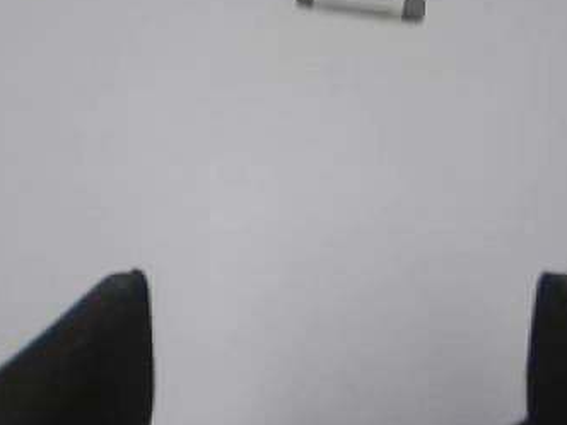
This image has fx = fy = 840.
What's the camera depth reading for the spot at 501,74?
approx. 390 mm

What distance separates the spot at 508,296 from the spot at 299,200?
approx. 97 mm

From the camera's viewpoint, is the spot at 272,0 closer in than the spot at 508,296? True or false?
false

how far apart the spot at 506,345 and the spot at 231,14
approx. 200 mm

